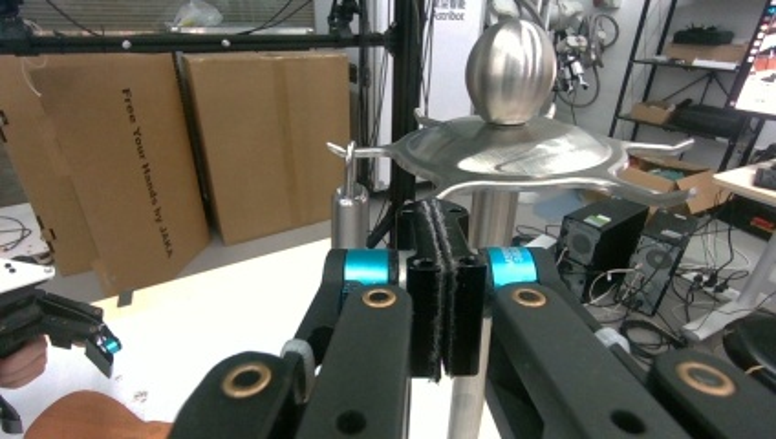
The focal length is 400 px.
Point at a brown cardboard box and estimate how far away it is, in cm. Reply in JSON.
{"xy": [269, 96], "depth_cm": 183.5}
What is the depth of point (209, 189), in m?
1.90
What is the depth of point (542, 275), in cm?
8.6
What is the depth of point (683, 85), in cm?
263.9
